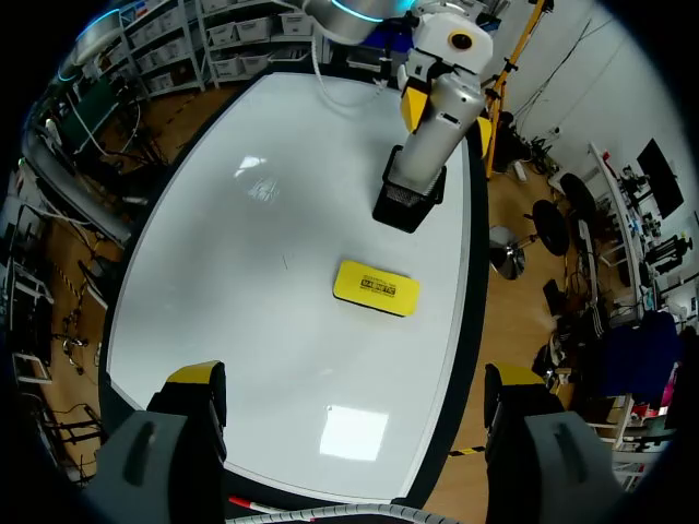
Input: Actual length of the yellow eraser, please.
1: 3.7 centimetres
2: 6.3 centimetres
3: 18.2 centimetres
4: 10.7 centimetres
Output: 4
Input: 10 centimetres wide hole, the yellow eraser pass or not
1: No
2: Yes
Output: 2
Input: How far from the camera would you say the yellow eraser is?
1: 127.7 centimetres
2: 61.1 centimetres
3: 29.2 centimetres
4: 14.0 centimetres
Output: 3
